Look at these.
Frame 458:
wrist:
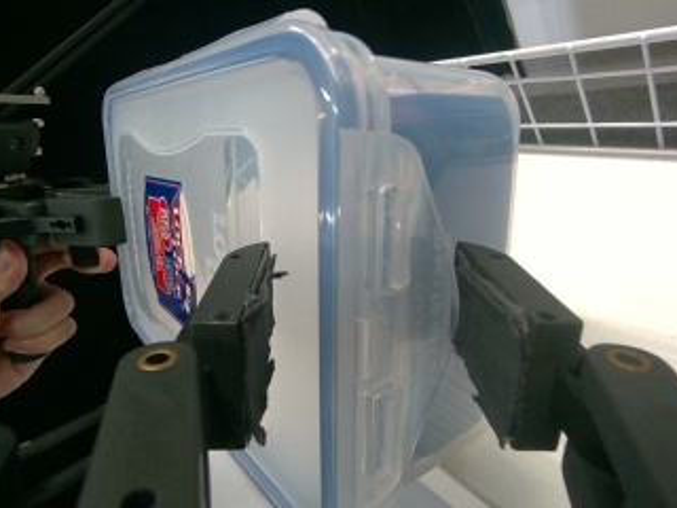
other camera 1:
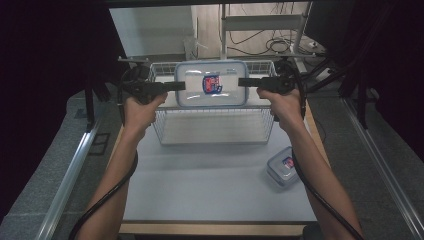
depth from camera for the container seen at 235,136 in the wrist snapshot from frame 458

0.157 m

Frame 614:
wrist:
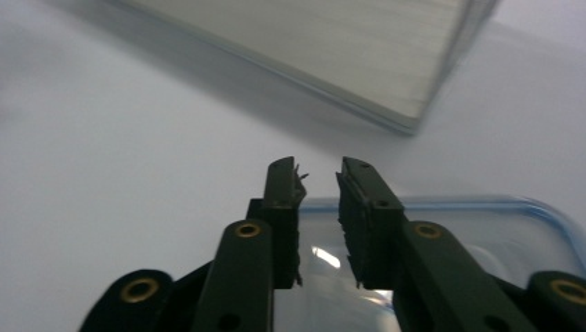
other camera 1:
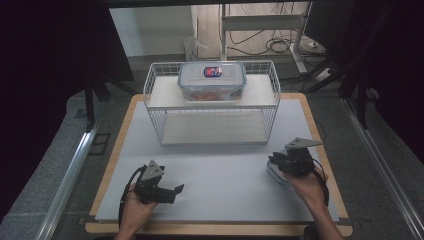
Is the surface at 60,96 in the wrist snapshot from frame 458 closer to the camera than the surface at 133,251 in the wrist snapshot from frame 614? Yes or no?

no

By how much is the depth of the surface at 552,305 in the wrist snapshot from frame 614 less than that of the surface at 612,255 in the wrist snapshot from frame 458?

0.329 m

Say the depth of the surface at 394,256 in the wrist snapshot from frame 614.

0.075 m

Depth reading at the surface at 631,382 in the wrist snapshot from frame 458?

0.064 m

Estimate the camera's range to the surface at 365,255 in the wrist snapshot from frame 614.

0.077 m

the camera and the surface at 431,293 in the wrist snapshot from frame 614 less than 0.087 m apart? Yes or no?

yes

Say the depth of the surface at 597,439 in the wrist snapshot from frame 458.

0.065 m

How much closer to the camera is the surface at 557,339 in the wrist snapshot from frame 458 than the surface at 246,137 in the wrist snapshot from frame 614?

0.143 m

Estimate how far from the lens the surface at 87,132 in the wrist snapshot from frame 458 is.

1.050 m

